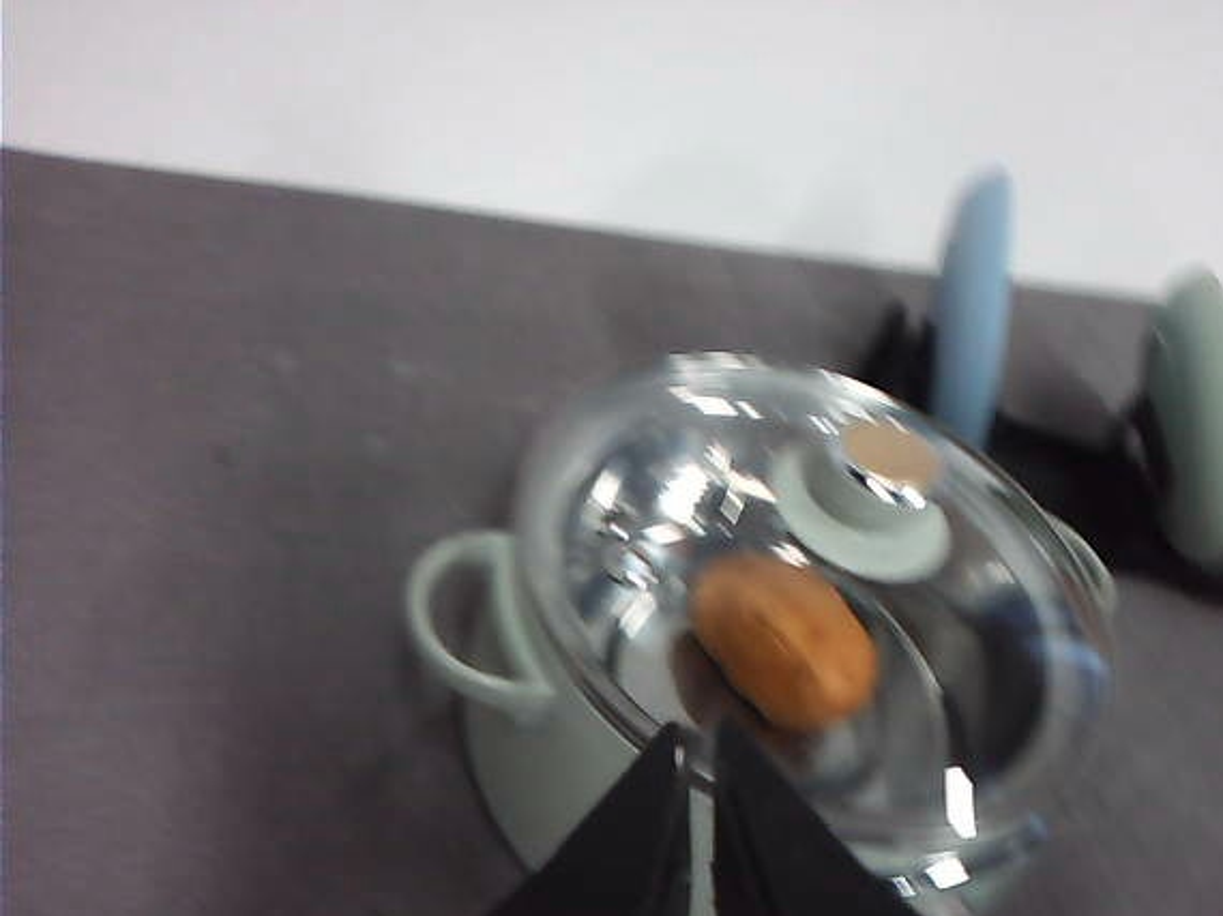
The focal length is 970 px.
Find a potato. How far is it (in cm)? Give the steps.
Location: (788, 644)
Opposite edges: (727, 558), (841, 719)
Span in pixels = √((841 - 727)² + (719 - 558)²) = 197 px
Real span ≈ 8.7 cm
Distance = focal length · real span / span in pixels = 970 · 8.7 / 197 = 42.8 cm
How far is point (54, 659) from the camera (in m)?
0.41
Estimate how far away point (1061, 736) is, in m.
0.36
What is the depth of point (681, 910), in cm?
11.3
